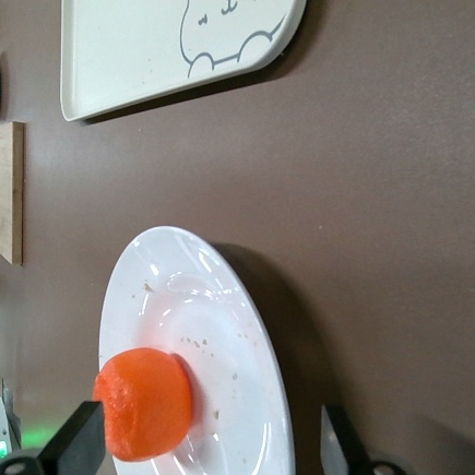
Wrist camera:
Gripper needs to line up with the orange located at 143,384. Right or left? Return JSON.
Answer:
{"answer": "left"}
Is the gripper located left or right of the white plate located at 177,299 in the camera view? Return JSON.
Answer:
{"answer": "right"}
Does 30 centimeters of forward motion overshoot the white plate located at 177,299, in terms of where the gripper's fingertips end up? Return JSON.
Answer:
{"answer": true}
